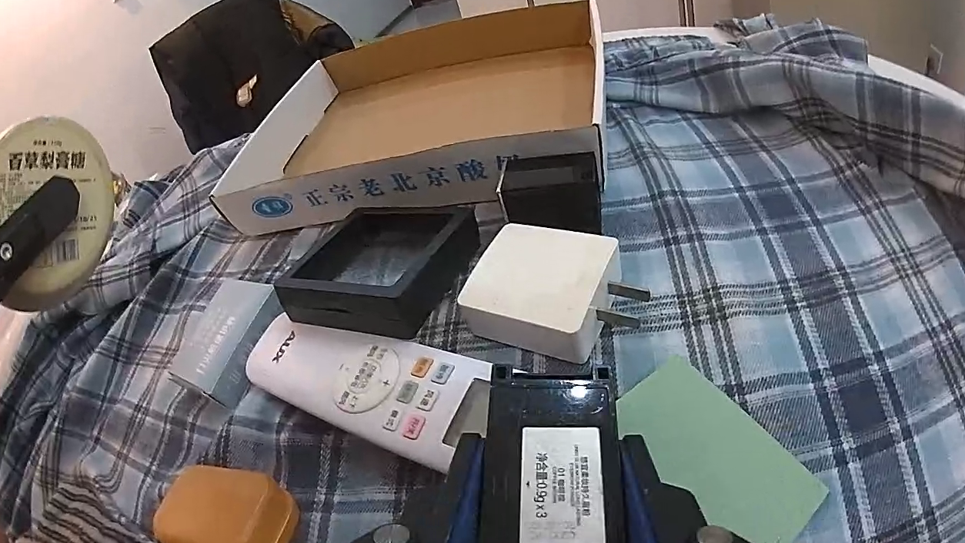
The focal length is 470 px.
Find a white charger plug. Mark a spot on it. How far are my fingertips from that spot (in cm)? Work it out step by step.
Where the fingertips would meet: at (549, 456), depth ~ 12.9 cm
White charger plug: at (544, 288), depth ~ 16.2 cm
Ahead = object depth - fingertip depth = 16.2 - 12.9 = 3.3 cm
Right of the fingertips ~ -0.1 cm
Down from the fingertips ~ -4.9 cm
Distance = sqrt(ahead**2 + right**2 + down**2) = sqrt(3.3**2 + (-0.1)**2 + (-4.9)**2) = 5.9 cm
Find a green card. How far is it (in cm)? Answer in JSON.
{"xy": [709, 474], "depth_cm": 12.8}
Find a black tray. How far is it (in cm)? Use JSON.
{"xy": [378, 265], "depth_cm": 19.2}
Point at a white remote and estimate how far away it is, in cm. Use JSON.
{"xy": [371, 386], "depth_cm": 15.7}
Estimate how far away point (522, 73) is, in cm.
30.7
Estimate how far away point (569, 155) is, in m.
0.196
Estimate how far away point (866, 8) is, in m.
0.790
